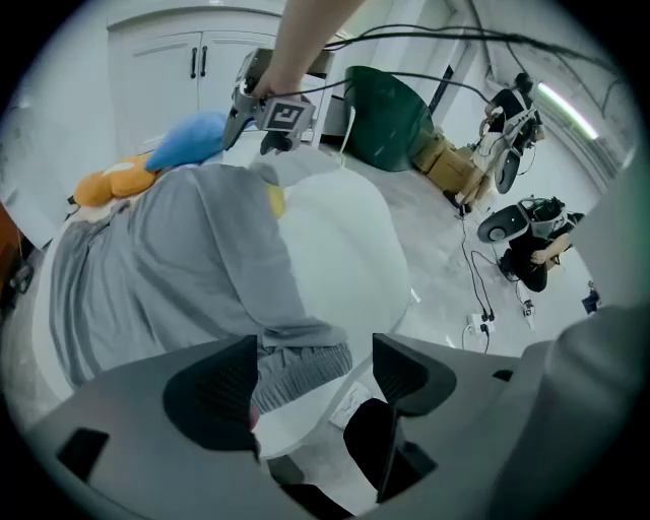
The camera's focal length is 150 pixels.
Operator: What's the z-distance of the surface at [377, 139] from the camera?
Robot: About 39.8 in.
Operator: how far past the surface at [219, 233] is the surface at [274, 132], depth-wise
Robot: Approximately 1.7 in.
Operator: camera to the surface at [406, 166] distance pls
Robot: Approximately 53.6 in.
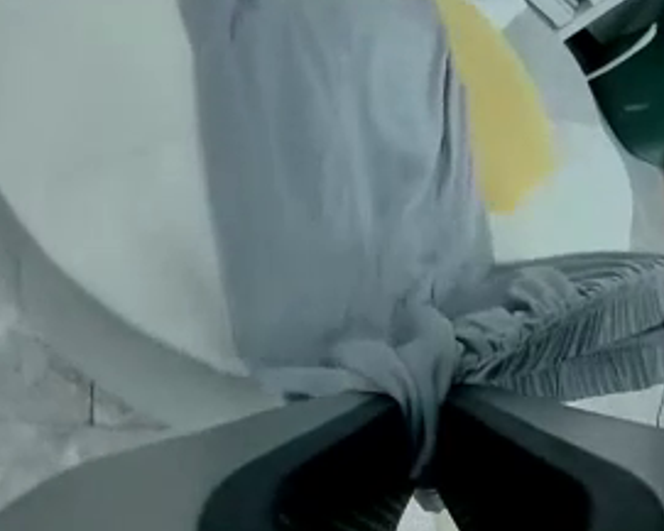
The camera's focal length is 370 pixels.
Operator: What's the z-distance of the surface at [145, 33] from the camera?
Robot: About 8.3 in.
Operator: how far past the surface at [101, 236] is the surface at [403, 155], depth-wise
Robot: Approximately 3.0 in.
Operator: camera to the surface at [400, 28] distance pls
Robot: Approximately 11.4 in.
